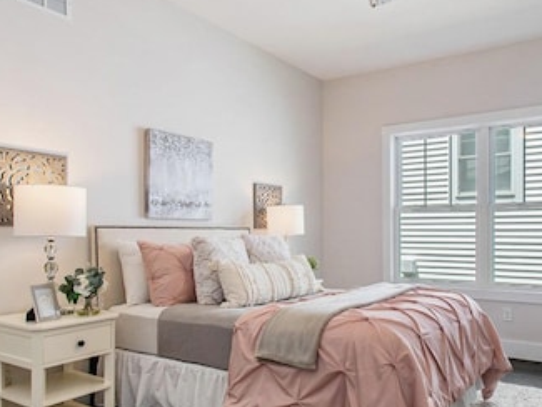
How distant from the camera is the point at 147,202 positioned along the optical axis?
3.55 meters

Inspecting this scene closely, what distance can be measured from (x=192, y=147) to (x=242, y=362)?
2.01 meters

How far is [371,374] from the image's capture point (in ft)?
6.35

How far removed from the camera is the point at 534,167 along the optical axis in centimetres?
413

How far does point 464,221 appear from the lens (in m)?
4.51

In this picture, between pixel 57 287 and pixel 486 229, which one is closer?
pixel 57 287

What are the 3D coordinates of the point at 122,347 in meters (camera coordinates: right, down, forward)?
(-0.91, 0.90, 3.05)

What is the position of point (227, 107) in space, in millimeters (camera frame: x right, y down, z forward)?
(-367, -849, 4277)

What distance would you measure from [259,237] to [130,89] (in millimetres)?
1408

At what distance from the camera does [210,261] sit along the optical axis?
309 centimetres

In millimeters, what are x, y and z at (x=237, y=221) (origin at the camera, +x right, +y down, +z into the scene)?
(-288, 163, 4382)

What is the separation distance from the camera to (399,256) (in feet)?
16.2

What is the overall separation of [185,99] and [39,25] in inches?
46.1

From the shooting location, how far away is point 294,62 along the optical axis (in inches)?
196

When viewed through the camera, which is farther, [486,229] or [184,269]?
[486,229]

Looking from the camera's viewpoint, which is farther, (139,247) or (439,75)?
(439,75)

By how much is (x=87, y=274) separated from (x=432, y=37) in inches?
134

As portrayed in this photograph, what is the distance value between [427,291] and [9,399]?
2.49 meters

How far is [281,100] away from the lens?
16.1 ft

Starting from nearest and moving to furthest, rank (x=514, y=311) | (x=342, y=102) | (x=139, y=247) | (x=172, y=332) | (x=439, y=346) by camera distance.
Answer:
(x=439, y=346) → (x=172, y=332) → (x=139, y=247) → (x=514, y=311) → (x=342, y=102)

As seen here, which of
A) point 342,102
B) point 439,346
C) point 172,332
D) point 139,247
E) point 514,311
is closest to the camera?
point 439,346

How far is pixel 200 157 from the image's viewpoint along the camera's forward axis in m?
3.98

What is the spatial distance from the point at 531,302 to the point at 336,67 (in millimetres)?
3030
